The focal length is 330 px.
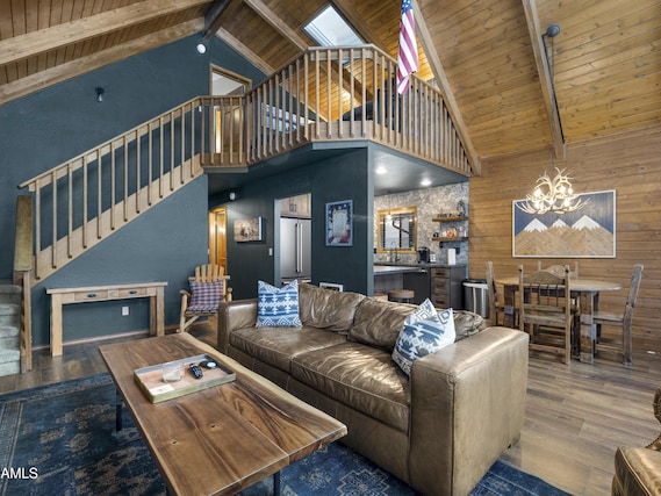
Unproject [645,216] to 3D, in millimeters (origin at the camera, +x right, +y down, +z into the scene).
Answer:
(4086, -409, 4488)

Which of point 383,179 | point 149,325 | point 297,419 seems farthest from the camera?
point 383,179

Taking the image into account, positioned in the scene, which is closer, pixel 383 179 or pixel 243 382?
pixel 243 382

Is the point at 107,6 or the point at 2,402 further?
the point at 107,6

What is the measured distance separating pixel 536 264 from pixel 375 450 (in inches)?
185

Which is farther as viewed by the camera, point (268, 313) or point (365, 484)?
point (268, 313)

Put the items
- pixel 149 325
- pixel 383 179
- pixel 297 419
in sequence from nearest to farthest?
pixel 297 419
pixel 149 325
pixel 383 179

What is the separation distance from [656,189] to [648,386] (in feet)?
9.17

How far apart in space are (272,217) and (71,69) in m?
3.62

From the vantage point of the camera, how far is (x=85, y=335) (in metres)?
4.17

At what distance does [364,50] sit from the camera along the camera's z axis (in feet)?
13.2

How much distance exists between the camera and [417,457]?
1.59 metres

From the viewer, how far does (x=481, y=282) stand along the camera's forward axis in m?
5.67

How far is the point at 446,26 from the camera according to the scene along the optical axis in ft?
14.3

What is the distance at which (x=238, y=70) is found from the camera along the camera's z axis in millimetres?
6742

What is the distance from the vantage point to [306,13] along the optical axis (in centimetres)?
567

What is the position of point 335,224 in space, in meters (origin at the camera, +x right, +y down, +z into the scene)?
(0.05, -0.32, 4.50)

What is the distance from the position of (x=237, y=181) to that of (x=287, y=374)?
4580 millimetres

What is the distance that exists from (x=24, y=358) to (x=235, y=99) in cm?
438

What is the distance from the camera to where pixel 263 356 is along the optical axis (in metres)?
2.57

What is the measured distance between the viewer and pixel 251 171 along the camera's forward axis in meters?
5.34

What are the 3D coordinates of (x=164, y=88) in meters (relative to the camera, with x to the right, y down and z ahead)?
(-2.94, -2.80, 5.67)

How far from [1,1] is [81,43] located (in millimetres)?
1584
